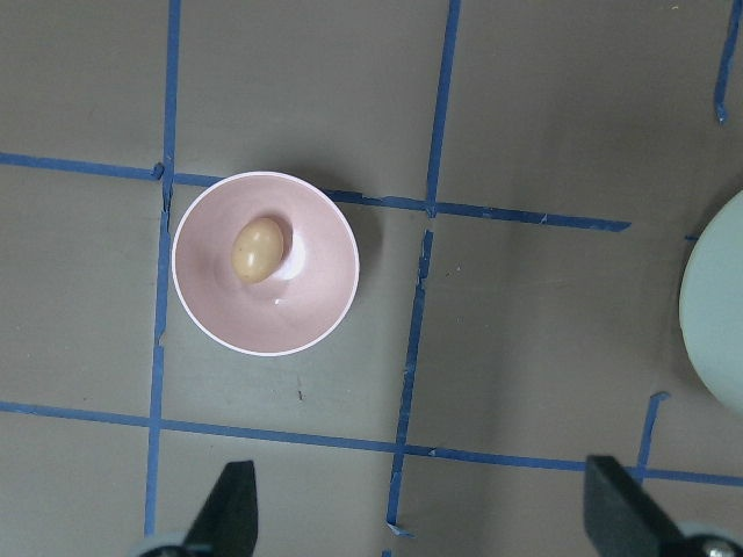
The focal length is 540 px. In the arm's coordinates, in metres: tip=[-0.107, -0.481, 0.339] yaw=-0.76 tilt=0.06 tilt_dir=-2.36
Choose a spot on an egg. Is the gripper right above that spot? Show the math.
Egg: at (259, 243)
Where the gripper would land: (388, 281)
Offset right in the picture ≈ -0.113 m
Offset up in the picture ≈ 0.040 m
Picture right, in the arm's axes = (cos(yaw), sin(yaw)) = (cos(-0.76), sin(-0.76)) = (0.725, -0.689)
Picture up, in the arm's axes = (-sin(yaw), cos(yaw)) = (0.689, 0.725)
Move = offset right · picture right + offset up · picture up = -0.113 · (0.725, -0.689) + 0.040 · (0.689, 0.725) = (-0.054, 0.107) m
New position = tip + move = (-0.107, -0.481) + (-0.054, 0.107) = (-0.161, -0.374) m
Length of the move = √((-0.054)² + 0.107²) = 0.120 m
Lined up (within 0.02 m)? 0.120 ≥ 0.02, so no
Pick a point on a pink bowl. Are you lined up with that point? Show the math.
Pink bowl: at (280, 316)
Where the gripper would land: (388, 281)
Offset right in the picture ≈ -0.100 m
Offset up in the picture ≈ -0.027 m
Picture right, in the arm's axes = (cos(yaw), sin(yaw)) = (cos(-0.76), sin(-0.76)) = (0.725, -0.689)
Picture up, in the arm's axes = (-sin(yaw), cos(yaw)) = (0.689, 0.725)
Move = offset right · picture right + offset up · picture up = -0.100 · (0.725, -0.689) + (-0.027) · (0.689, 0.725) = (-0.091, 0.049) m
New position = tip + move = (-0.107, -0.481) + (-0.091, 0.049) = (-0.198, -0.432) m
Length of the move = √((-0.091)² + 0.049²) = 0.103 m
Lined up (within 0.02 m)? 0.103 ≥ 0.02, so no
